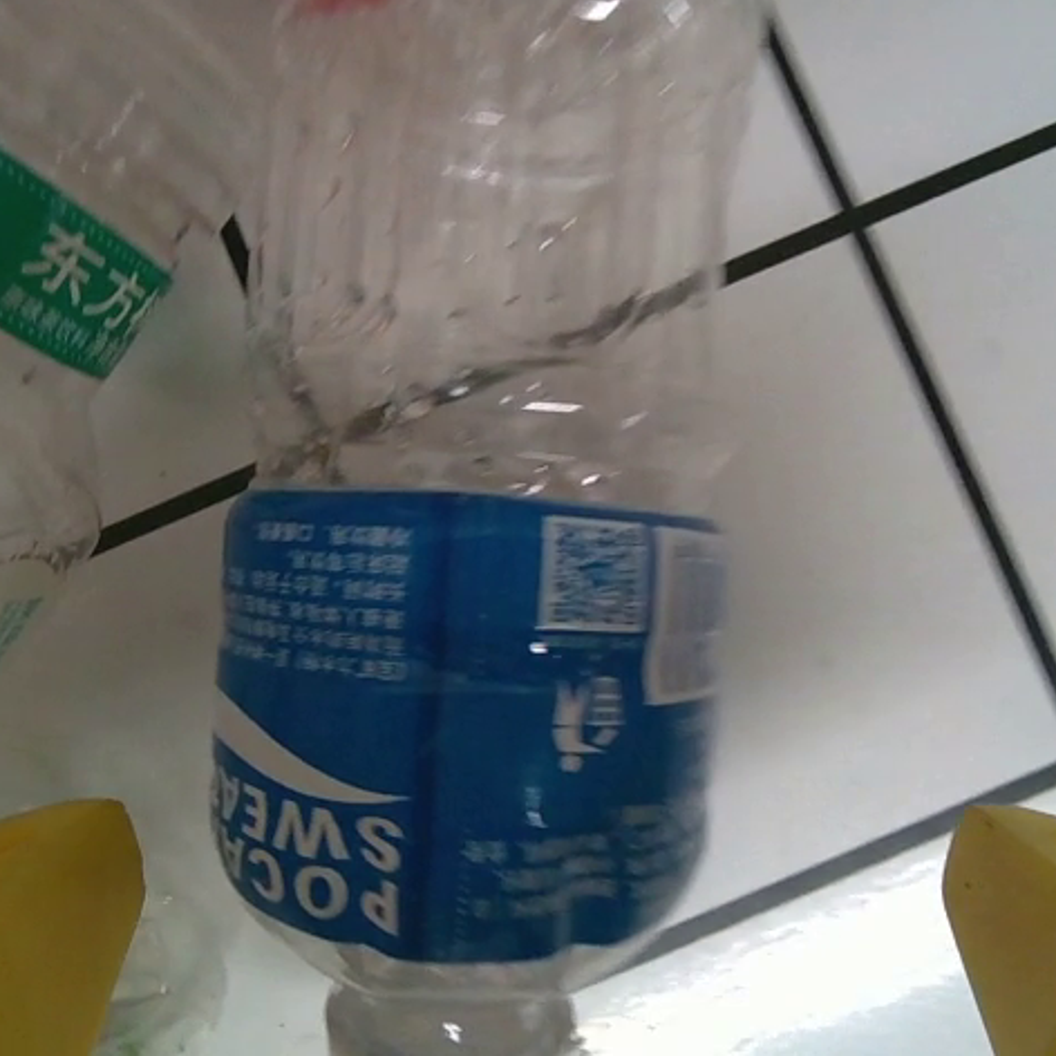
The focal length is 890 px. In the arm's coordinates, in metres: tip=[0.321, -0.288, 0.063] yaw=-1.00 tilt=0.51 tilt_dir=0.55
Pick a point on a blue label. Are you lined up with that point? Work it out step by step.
Blue label: at (470, 699)
Where the gripper would land: (543, 846)
Error right in the image ≈ -0.007 m
Error up in the image ≈ 0.017 m
Image right, in the arm's axes = (cos(yaw), sin(yaw)) = (cos(-1.00), sin(-1.00)) = (0.540, -0.841)
Image up, in the arm's axes = (-sin(yaw), cos(yaw)) = (0.841, 0.540)
Move = error right × image right + error up × image up = -0.007 × (0.540, -0.841) + 0.017 × (0.841, 0.540) = (0.011, 0.015) m
Target = tip + move = (0.321, -0.288) + (0.011, 0.015) = (0.332, -0.273) m
Distance to move = √(0.011² + 0.015²) = 0.019 m
Lined up (within 0.02 m)? 0.019 < 0.02, so yes
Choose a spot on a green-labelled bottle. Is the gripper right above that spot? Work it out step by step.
Green-labelled bottle: at (10, 260)
Where the gripper would land: (543, 846)
Error right in the image ≈ -0.065 m
Error up in the image ≈ 0.067 m
Image right, in the arm's axes = (cos(yaw), sin(yaw)) = (cos(-1.00), sin(-1.00)) = (0.540, -0.841)
Image up, in the arm's axes = (-sin(yaw), cos(yaw)) = (0.841, 0.540)
Move = error right × image right + error up × image up = -0.065 × (0.540, -0.841) + 0.067 × (0.841, 0.540) = (0.021, 0.091) m
Target = tip + move = (0.321, -0.288) + (0.021, 0.091) = (0.342, -0.197) m
Distance to move = √(0.021² + 0.091²) = 0.093 m
Lined up (within 0.02 m)? 0.093 ≥ 0.02, so no
